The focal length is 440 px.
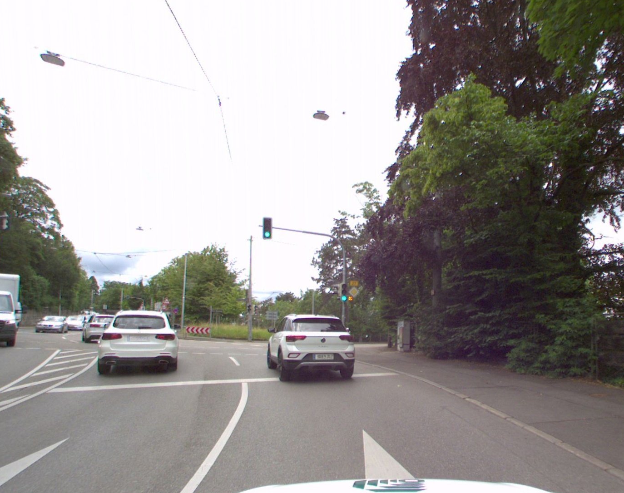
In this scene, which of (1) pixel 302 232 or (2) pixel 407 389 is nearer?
(2) pixel 407 389

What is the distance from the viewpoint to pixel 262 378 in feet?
35.4

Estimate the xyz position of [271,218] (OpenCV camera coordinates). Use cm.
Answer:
(-167, -118, 2108)

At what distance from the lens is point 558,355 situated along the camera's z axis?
9.55 metres

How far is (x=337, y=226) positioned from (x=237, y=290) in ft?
58.1

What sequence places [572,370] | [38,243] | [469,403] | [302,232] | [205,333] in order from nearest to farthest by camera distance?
[469,403] < [572,370] < [302,232] < [205,333] < [38,243]

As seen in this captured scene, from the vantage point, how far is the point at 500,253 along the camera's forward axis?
496 inches

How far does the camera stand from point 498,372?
34.9ft

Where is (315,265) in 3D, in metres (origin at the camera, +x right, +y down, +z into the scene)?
(0.80, 2.54, 58.30)

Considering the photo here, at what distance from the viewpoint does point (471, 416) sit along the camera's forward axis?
6.05 metres

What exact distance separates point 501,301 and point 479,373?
9.91 feet

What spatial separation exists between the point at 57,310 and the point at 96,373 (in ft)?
222

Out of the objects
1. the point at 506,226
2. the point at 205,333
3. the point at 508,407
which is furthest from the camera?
the point at 205,333

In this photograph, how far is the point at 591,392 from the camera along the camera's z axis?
24.3ft

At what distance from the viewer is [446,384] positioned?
880 cm

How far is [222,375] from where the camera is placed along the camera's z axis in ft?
38.1

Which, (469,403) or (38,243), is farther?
(38,243)

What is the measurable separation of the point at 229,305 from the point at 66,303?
3444cm

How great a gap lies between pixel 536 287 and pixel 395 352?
945 centimetres

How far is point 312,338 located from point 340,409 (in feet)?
8.97

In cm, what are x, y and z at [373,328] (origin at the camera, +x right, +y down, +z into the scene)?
(798, 1040, 5515)

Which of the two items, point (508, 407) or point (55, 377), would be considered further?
point (55, 377)

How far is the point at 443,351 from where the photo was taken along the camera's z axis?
1453cm
